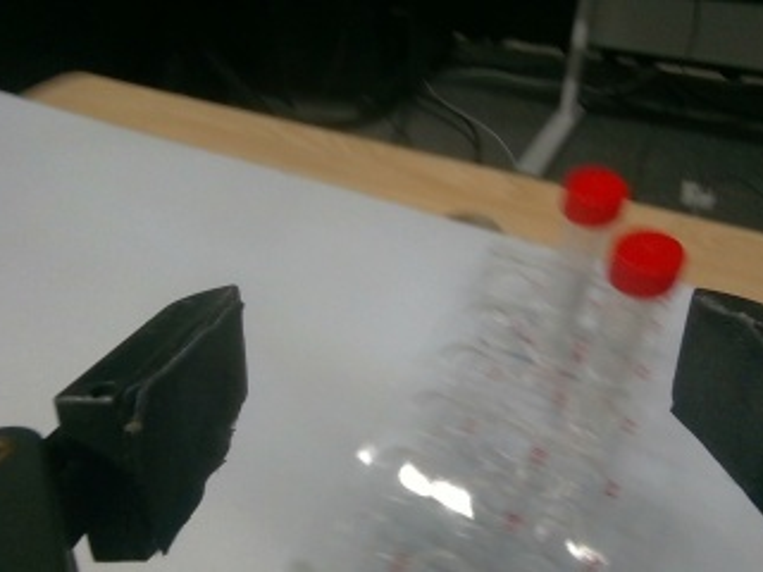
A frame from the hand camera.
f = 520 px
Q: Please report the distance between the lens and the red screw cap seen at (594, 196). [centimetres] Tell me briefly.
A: The depth of the red screw cap seen at (594, 196) is 17.1 cm.
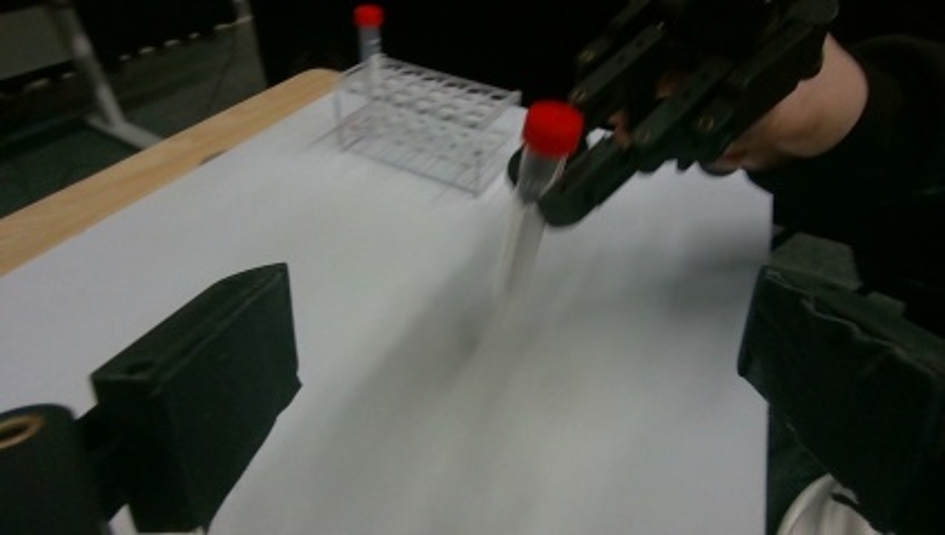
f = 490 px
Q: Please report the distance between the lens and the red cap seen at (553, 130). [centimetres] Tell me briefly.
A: The depth of the red cap seen at (553, 130) is 17.1 cm.
